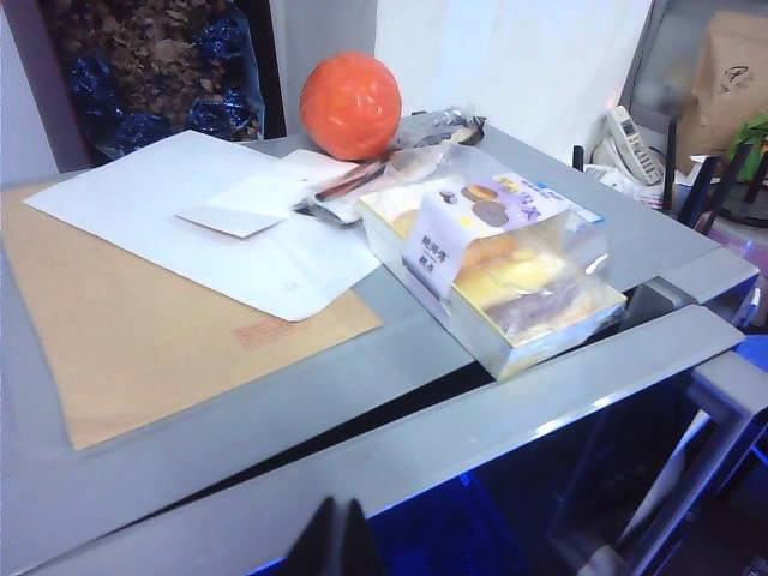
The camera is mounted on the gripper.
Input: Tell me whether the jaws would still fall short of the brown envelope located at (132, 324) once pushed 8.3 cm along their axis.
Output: Yes
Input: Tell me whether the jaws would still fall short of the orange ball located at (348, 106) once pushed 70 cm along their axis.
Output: No
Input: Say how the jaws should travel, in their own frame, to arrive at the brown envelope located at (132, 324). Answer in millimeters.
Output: Move the gripper 119 mm left, 64 mm down and 157 mm forward.
